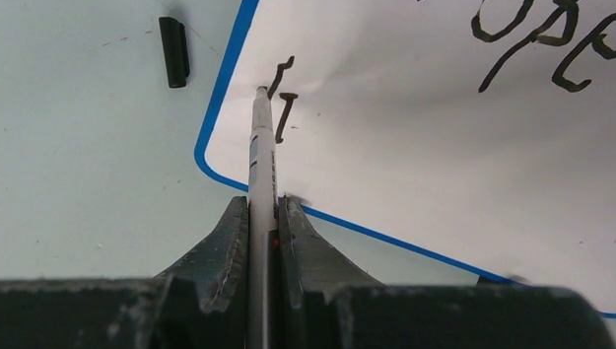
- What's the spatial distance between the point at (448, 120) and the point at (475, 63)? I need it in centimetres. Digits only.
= 3.0
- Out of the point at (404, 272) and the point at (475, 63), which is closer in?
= point at (475, 63)
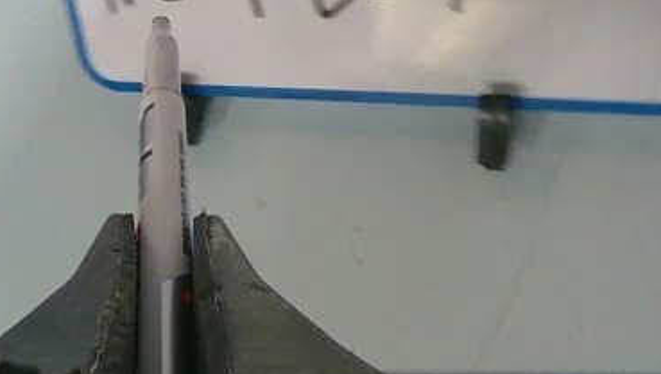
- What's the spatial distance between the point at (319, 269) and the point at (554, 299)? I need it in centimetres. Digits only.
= 9.8
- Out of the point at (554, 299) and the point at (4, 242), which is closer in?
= point at (554, 299)
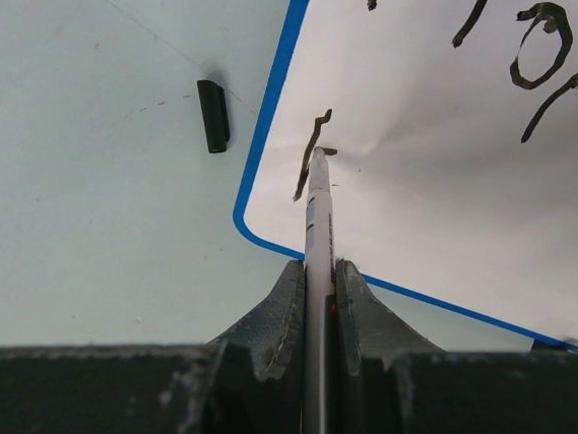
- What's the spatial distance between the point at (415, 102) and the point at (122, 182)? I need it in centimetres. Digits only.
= 17.9
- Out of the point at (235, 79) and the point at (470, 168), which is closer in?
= point at (470, 168)
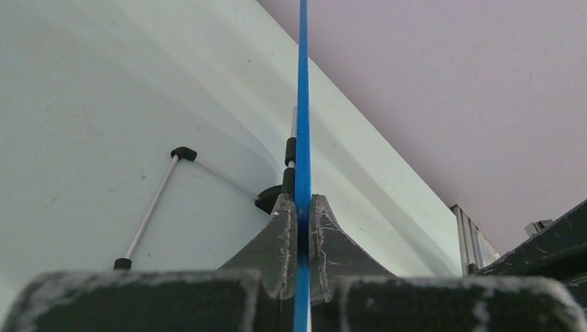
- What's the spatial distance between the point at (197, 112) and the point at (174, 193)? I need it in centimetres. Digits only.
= 12.8
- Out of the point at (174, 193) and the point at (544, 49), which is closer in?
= point at (174, 193)
